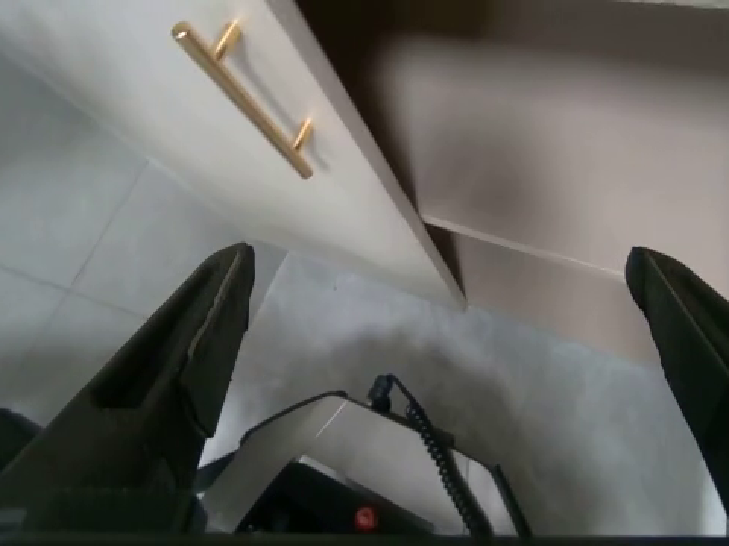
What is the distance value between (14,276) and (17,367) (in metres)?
0.133

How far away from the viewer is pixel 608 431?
74.9 centimetres

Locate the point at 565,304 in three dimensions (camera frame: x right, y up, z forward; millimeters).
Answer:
(311, -48, 740)

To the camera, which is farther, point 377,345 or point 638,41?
point 377,345

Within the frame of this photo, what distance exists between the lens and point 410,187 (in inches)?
21.94

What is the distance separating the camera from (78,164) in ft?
2.104

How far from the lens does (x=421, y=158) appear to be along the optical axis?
564mm

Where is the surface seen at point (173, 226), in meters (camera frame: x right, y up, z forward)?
(-0.294, 0.072, 0.799)

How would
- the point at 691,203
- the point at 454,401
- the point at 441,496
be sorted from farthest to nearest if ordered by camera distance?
the point at 454,401 → the point at 441,496 → the point at 691,203

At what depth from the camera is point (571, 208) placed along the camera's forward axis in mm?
486

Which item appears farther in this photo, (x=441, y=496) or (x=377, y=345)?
(x=377, y=345)

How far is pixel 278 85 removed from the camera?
335 mm

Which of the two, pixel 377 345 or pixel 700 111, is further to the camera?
pixel 377 345

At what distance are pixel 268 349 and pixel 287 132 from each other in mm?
700

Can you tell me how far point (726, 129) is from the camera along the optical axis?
1.496ft

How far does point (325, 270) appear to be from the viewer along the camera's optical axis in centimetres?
102.4

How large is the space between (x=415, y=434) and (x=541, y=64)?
0.484 m

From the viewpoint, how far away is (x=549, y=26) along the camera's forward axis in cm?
56.5

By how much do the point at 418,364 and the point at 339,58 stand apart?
53.0cm

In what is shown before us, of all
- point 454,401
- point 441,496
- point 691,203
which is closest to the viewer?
point 691,203

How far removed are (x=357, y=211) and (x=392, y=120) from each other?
0.138 metres

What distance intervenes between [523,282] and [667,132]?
341 mm

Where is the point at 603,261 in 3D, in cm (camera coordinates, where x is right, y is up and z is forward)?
(22.8, 1.1, 45.4)
